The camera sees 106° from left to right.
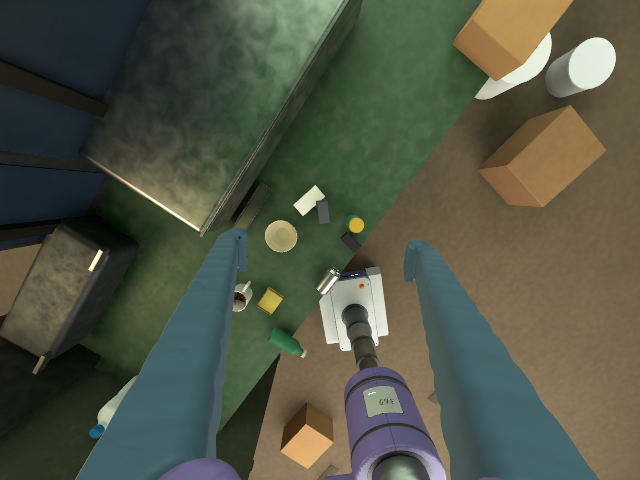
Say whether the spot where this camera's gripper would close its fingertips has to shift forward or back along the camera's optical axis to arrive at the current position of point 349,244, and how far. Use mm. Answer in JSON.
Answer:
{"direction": "forward", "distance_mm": 693}

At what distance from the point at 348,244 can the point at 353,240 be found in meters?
0.026

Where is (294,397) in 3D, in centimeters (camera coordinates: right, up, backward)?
(-23.2, -143.2, -219.4)

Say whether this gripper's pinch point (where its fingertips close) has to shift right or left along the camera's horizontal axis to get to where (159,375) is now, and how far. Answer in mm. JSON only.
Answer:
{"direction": "left", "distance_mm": 55}

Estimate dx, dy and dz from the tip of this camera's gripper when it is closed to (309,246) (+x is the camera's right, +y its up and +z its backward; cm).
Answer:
(-5.3, -1.3, -72.6)

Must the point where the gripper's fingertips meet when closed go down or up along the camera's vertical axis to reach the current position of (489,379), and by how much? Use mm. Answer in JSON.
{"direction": "down", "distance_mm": 30}

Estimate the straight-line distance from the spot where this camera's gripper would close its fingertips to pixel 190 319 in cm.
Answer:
21.4

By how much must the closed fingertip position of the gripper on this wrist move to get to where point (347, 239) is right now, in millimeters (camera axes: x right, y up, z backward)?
(105, 16, -689)

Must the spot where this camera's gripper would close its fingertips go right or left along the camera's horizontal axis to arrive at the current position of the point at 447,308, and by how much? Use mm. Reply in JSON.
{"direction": "right", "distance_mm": 58}

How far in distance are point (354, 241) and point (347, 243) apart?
0.030 meters

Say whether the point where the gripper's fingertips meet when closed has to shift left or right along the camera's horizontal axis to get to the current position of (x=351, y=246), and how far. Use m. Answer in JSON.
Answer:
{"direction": "right", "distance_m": 0.122}

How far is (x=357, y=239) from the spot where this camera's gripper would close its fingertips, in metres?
0.735

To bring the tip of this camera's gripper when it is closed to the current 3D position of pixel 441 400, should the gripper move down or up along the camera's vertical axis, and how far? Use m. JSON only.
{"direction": "down", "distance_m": 0.051}

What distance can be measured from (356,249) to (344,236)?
7.5cm

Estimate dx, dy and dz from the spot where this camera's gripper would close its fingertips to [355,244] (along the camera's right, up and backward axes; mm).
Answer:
(138, -4, -693)

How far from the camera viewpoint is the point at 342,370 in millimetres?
2137

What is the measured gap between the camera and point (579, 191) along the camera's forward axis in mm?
1827

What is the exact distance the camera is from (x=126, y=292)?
42.28 inches

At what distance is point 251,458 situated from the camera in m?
1.235

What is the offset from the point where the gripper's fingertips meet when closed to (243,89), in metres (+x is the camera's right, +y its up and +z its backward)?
(-0.240, 0.470, -0.428)
